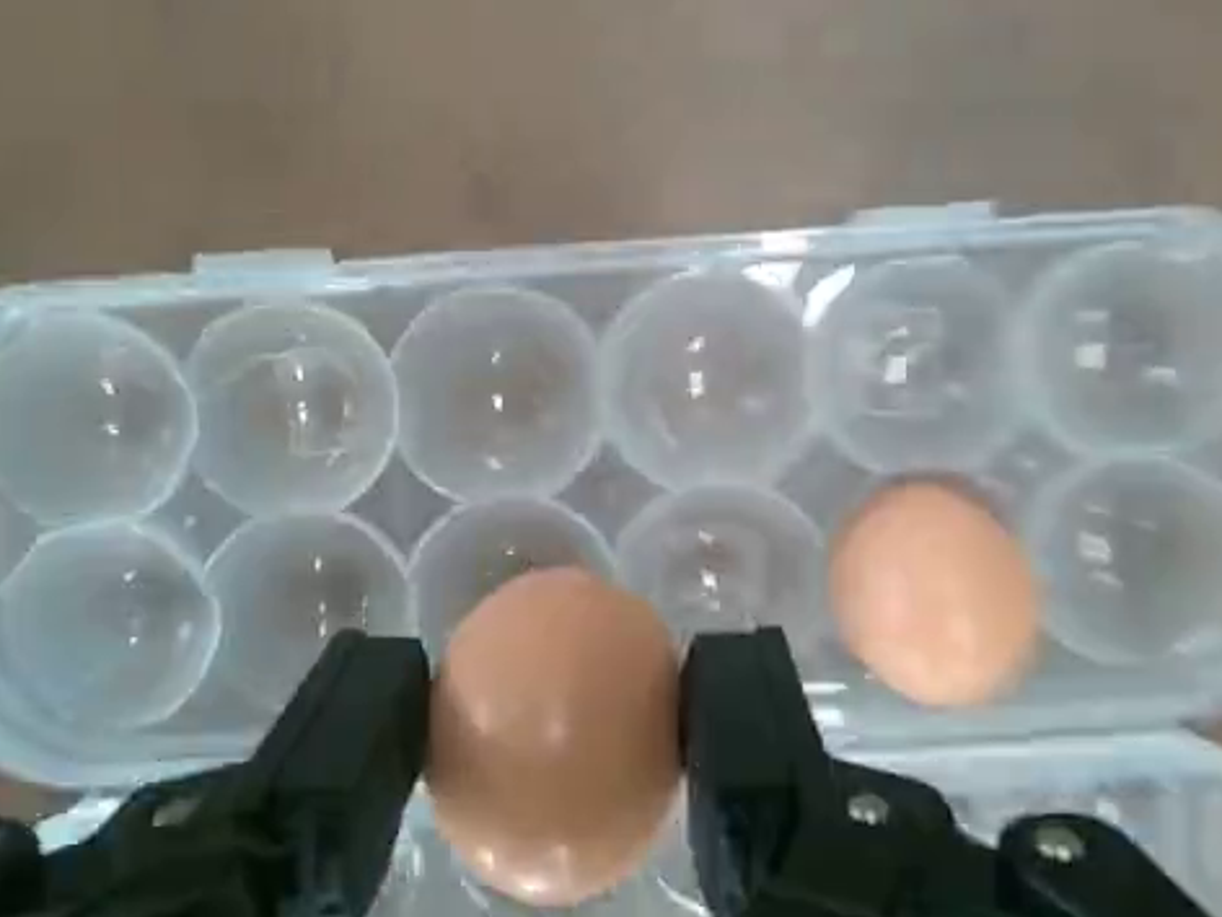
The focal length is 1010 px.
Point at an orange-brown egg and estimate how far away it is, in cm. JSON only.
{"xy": [552, 734], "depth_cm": 12.4}
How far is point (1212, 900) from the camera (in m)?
0.231
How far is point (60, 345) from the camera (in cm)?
22.9
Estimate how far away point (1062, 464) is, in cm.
23.1
